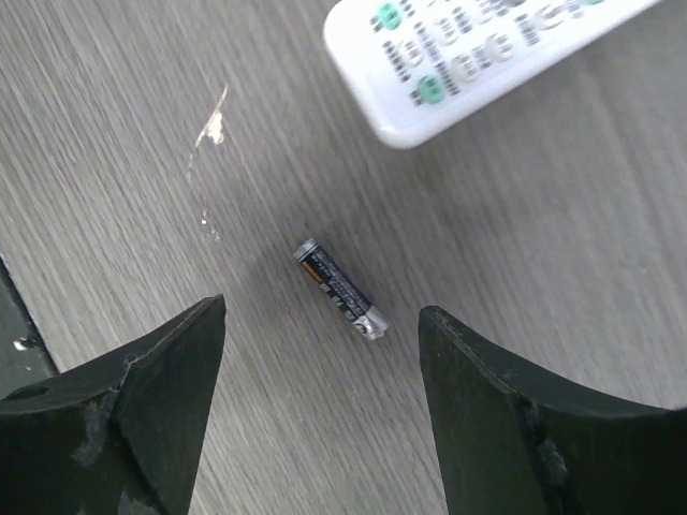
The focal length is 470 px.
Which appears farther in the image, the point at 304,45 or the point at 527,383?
the point at 304,45

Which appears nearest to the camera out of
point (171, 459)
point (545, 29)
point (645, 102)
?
point (171, 459)

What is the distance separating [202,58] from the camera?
161mm

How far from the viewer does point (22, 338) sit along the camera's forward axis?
0.586ft

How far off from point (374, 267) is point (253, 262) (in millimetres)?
44

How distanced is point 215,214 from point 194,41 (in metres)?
0.061

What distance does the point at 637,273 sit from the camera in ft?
0.542

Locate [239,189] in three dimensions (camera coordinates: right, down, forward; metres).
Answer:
(-0.038, -0.025, 0.167)

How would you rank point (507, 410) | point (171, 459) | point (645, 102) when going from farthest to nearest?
point (645, 102), point (171, 459), point (507, 410)

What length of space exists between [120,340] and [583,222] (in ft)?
0.581

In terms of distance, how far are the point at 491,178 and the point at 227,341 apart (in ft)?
0.373

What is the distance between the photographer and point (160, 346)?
0.326 feet

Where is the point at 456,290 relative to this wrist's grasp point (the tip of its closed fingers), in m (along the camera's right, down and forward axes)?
(0.049, -0.006, 0.020)

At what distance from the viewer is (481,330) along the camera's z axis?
0.560 feet

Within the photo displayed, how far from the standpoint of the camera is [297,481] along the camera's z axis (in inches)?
7.21

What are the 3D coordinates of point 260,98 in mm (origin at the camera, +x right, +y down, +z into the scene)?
(-29, -56, 162)

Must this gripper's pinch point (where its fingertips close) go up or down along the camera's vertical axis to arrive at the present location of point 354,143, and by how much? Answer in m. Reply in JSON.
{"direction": "up", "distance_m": 0.057}

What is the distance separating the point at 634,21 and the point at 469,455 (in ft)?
0.486

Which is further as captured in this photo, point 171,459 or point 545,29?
point 545,29

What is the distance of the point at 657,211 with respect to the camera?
0.162 metres

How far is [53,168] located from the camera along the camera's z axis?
0.170m

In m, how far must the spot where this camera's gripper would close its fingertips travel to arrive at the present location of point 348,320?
0.026

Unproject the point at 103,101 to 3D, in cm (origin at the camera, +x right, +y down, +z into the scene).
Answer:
(-8.7, -5.7, 16.5)

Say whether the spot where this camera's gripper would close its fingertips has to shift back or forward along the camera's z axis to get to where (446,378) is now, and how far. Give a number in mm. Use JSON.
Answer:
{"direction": "back", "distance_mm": 35}

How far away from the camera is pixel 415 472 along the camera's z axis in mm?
180

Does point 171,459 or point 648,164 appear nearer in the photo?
point 171,459

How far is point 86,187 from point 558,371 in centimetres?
18.8
